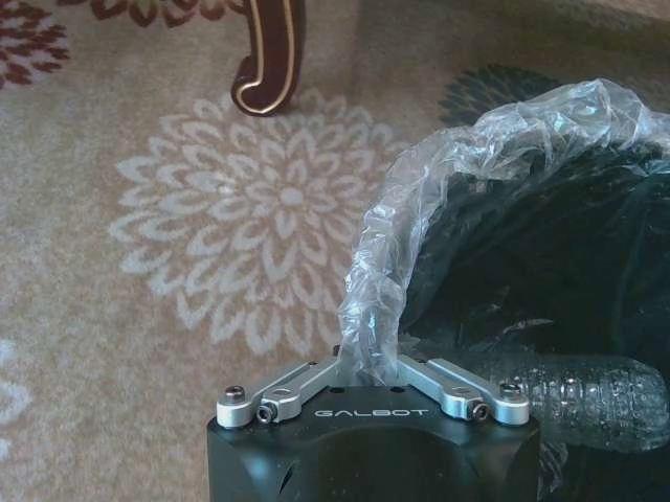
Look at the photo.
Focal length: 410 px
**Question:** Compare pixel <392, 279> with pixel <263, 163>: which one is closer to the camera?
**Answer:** Pixel <392, 279>.

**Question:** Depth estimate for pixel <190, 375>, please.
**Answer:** 440 mm.

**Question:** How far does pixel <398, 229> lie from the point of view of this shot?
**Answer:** 159 mm.

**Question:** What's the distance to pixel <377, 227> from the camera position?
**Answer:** 157 mm.

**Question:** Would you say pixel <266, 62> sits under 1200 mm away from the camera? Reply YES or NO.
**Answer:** YES.

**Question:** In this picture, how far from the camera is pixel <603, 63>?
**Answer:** 903 mm.

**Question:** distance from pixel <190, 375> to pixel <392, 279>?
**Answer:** 356 mm.

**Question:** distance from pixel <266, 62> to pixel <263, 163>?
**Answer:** 136 mm.

